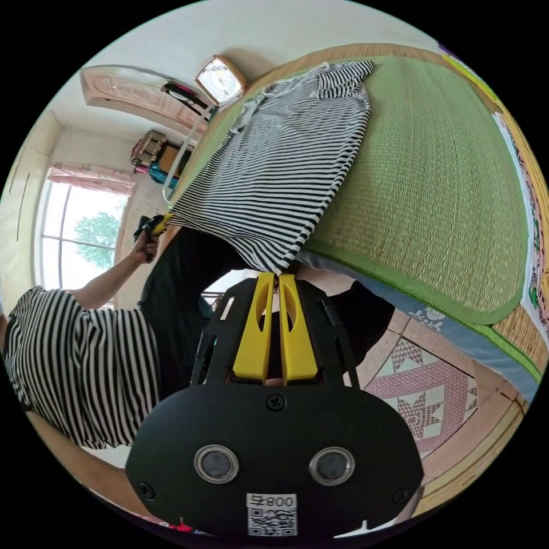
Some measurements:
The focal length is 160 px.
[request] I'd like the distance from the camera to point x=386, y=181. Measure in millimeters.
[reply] Close to 178 millimeters.
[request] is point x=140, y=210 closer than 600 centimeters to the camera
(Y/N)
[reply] Y
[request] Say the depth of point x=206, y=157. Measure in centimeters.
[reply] 73.0 centimeters, roughly.
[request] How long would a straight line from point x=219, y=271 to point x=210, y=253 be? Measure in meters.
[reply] 0.083 meters
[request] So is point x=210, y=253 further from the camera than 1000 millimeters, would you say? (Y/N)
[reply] N
